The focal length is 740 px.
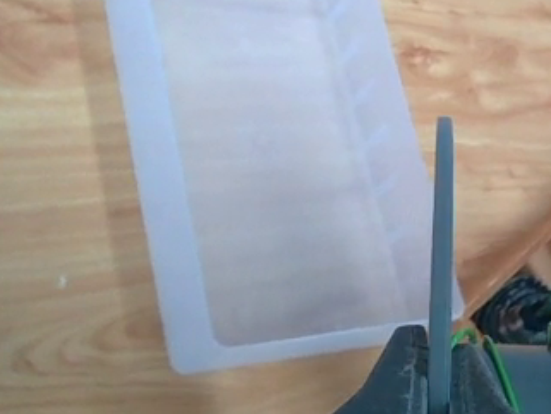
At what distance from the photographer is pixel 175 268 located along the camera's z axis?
40.5 cm

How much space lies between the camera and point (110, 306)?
41.8 cm

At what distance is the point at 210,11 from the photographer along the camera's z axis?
0.528 meters

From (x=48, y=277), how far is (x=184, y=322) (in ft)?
0.236

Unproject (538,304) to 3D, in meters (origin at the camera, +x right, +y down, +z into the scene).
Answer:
(0.178, 0.066, 0.481)

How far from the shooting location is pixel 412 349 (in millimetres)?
128

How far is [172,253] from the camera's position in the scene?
41.0cm

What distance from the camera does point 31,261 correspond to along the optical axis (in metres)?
0.410

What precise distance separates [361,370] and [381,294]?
0.189ft

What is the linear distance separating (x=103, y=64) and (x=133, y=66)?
33mm

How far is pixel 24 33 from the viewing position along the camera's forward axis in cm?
46.1

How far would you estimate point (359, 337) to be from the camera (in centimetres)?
45.7

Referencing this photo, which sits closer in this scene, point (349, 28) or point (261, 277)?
point (261, 277)

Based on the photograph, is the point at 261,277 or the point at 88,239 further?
the point at 261,277

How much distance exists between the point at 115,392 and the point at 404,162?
0.765ft

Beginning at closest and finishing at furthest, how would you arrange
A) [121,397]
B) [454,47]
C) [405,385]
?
[405,385], [121,397], [454,47]

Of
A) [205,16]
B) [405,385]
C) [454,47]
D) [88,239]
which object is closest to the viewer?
[405,385]

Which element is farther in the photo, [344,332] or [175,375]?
[344,332]

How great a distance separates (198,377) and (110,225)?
96 mm

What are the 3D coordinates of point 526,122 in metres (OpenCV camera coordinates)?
(0.229, -0.079, 0.658)

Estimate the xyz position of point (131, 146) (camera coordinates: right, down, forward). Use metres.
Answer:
(-0.079, -0.033, 0.457)

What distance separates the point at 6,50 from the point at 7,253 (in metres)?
0.118

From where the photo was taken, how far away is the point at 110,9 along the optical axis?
0.483 meters
